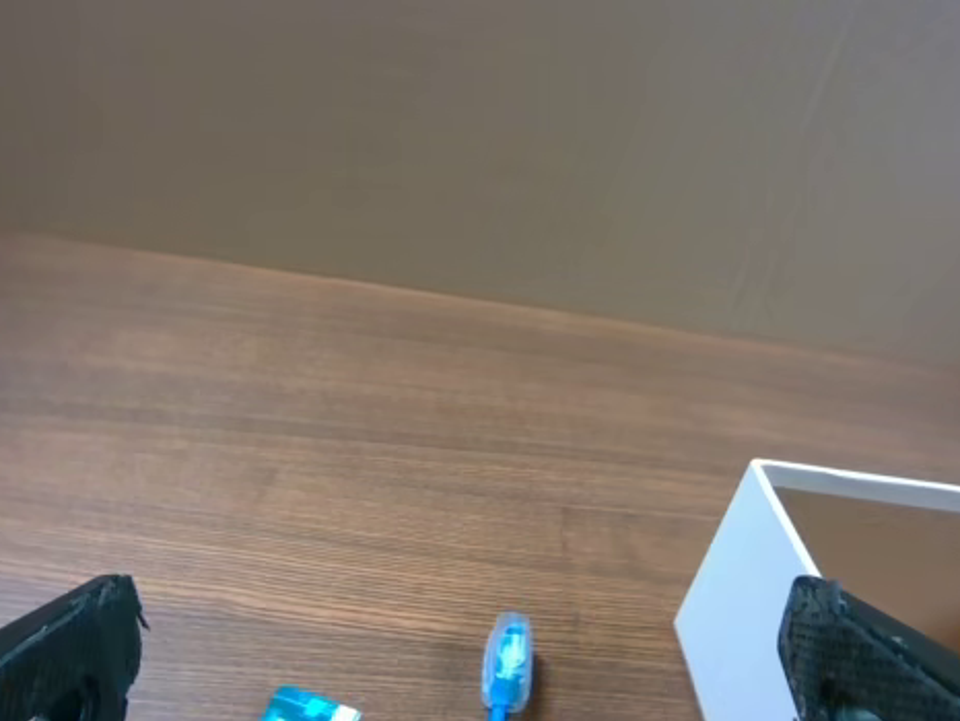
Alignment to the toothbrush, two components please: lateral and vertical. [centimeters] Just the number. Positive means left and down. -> -1.8, 15.1
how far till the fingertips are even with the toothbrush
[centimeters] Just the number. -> 11.7
